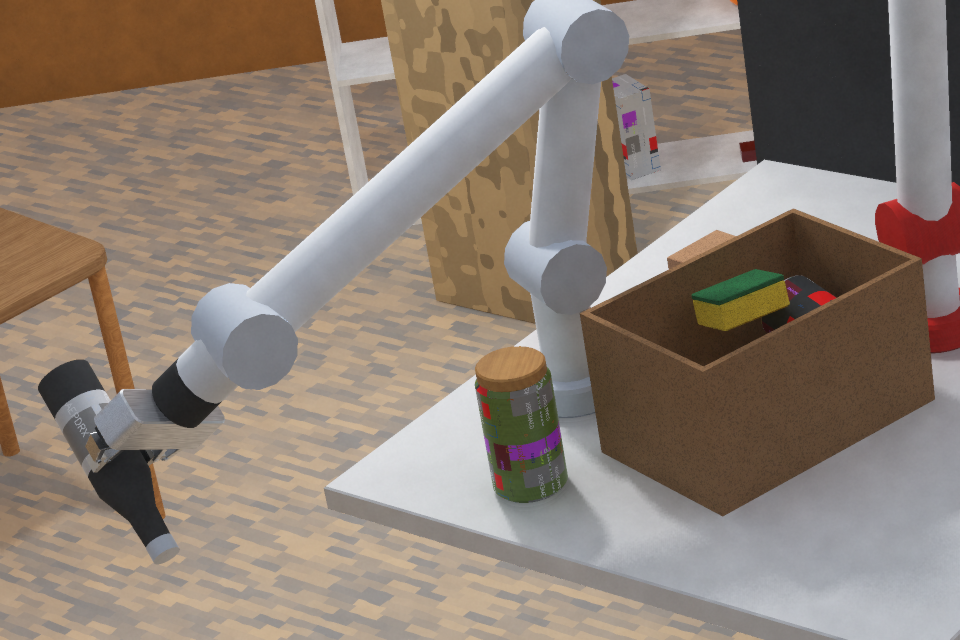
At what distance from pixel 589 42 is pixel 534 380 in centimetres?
35.8

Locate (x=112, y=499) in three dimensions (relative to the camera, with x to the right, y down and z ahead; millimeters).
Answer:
(-376, 184, 2881)

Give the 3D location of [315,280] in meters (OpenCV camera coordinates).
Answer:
(-0.165, -0.040, 2.819)

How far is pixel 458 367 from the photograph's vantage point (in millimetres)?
4583

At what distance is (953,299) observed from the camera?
10.151 ft

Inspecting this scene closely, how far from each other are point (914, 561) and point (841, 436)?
23.2cm

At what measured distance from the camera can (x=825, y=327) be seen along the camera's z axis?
2876 millimetres

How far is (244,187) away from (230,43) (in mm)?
591

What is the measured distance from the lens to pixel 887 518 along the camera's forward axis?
9.245 feet

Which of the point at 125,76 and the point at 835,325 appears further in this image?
the point at 125,76

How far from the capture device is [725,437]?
283.8 cm

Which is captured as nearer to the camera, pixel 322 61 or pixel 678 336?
pixel 678 336

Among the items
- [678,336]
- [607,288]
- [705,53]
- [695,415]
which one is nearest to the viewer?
[695,415]

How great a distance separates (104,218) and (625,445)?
2530 millimetres

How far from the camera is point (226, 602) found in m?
4.06

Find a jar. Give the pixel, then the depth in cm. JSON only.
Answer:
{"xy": [520, 424], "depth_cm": 290.2}

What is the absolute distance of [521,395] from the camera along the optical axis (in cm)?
288.8

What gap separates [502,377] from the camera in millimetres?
2888
